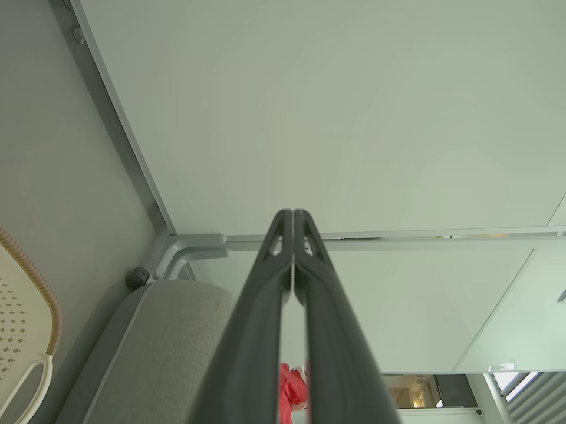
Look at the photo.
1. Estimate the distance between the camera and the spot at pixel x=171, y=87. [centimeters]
62.8 cm
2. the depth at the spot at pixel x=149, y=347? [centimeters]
58.9 cm
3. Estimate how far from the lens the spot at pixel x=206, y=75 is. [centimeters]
60.7 cm
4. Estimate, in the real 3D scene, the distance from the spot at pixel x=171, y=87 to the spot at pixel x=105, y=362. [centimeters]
59.1 cm
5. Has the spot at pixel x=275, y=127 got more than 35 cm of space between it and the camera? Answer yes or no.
yes
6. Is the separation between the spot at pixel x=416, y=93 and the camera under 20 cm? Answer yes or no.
no
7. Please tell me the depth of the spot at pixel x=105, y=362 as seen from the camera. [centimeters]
57.8 cm
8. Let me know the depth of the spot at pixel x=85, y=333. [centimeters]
64.4 cm
